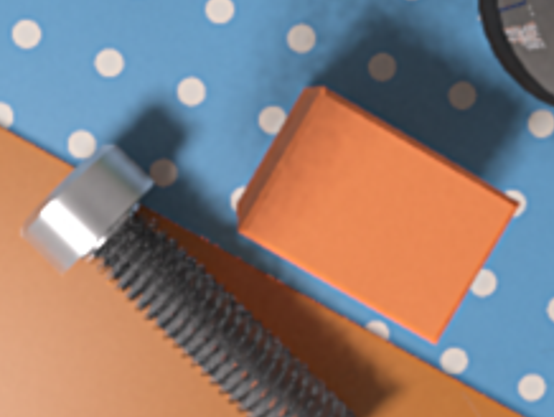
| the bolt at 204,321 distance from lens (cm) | 18.0 |
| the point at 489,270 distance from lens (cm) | 20.9 |
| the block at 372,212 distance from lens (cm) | 16.0 |
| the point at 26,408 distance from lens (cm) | 20.5 |
